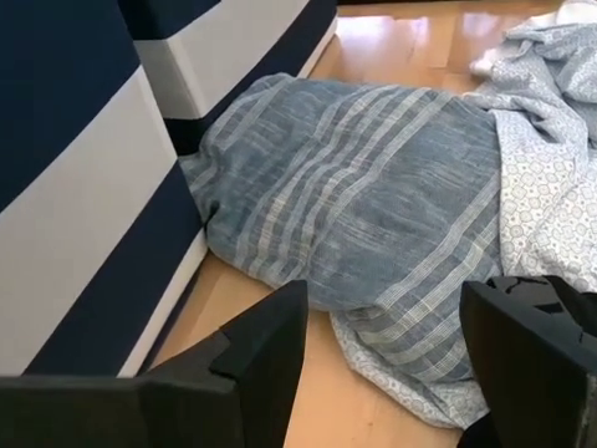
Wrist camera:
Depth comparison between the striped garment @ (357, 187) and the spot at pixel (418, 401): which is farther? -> the striped garment @ (357, 187)
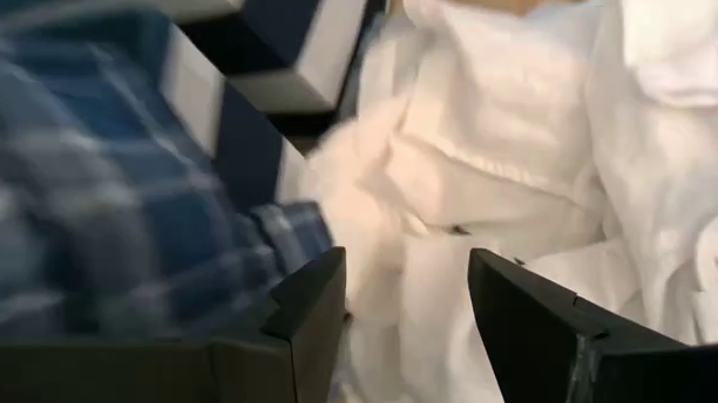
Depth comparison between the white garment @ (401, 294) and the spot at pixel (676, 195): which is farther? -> the white garment @ (401, 294)
